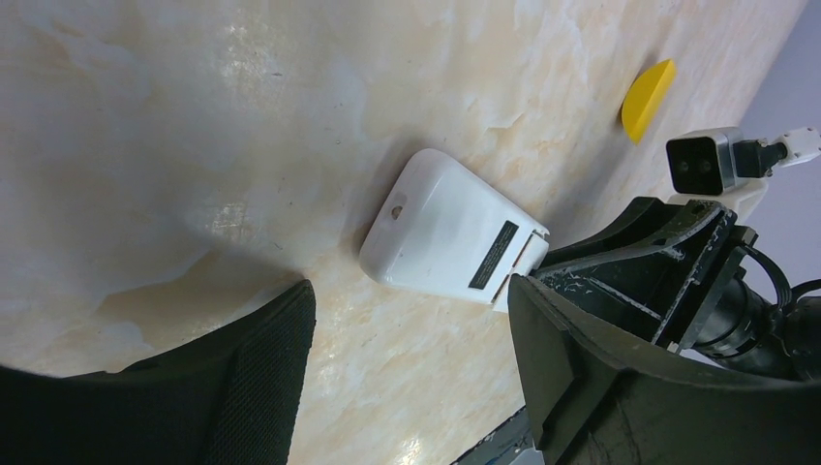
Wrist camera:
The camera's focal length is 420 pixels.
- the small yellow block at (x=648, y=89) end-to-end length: 0.05m
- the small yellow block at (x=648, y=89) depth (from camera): 0.27m
